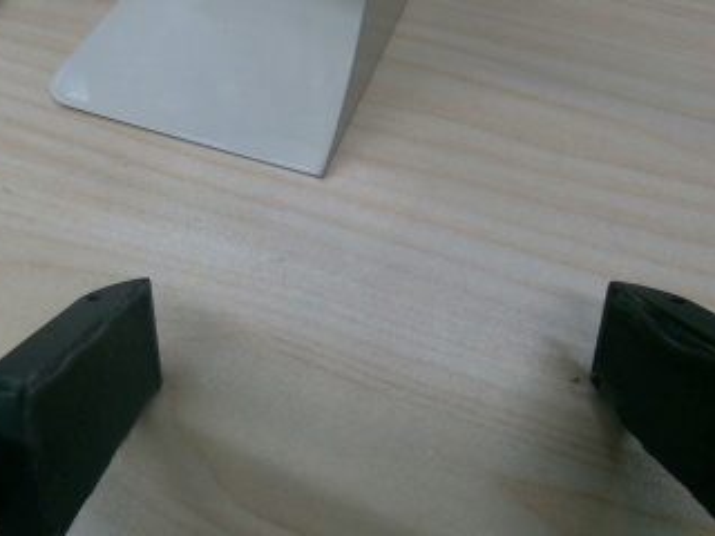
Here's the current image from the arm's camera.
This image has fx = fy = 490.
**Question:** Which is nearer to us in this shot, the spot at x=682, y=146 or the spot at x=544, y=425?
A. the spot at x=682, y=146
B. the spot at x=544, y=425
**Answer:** B

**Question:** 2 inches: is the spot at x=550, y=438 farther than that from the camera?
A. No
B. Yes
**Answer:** B

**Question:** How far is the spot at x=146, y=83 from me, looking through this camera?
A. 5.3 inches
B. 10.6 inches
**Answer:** A

